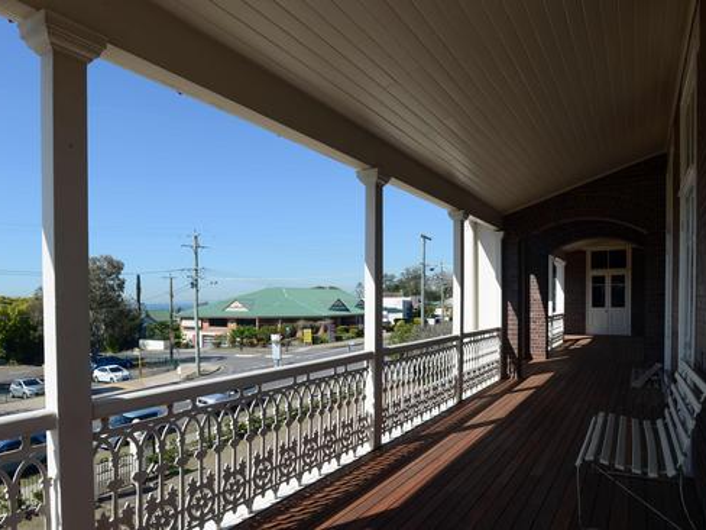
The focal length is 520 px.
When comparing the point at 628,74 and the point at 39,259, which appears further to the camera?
the point at 628,74

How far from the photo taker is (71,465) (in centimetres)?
203

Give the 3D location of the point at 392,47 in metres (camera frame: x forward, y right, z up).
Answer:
(3.04, 0.23, 1.26)

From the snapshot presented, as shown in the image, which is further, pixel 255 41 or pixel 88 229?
pixel 255 41

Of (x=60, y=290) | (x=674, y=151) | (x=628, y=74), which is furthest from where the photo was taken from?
(x=674, y=151)

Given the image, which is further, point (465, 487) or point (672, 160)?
point (672, 160)

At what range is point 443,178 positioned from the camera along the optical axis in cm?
646

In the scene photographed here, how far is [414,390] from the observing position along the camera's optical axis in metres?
5.53

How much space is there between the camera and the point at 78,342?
80.7 inches

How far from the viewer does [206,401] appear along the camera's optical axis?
2919 mm

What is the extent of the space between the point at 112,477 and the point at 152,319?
2469 cm

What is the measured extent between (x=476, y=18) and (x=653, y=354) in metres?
7.74

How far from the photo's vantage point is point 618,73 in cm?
447

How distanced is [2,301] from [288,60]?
39.4ft

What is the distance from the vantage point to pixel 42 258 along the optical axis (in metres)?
2.01

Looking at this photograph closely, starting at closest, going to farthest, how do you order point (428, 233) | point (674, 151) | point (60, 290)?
point (60, 290) → point (674, 151) → point (428, 233)

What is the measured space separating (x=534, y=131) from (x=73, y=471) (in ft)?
16.2

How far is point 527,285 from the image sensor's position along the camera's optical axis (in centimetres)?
996

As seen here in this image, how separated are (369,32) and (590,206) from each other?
7.17 metres

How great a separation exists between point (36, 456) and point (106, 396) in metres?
0.35

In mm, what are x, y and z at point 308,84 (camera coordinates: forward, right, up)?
(3462, -294, 1195)

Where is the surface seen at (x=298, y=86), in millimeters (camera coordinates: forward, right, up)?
(3483, -364, 1193)

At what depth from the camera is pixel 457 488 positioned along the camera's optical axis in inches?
147
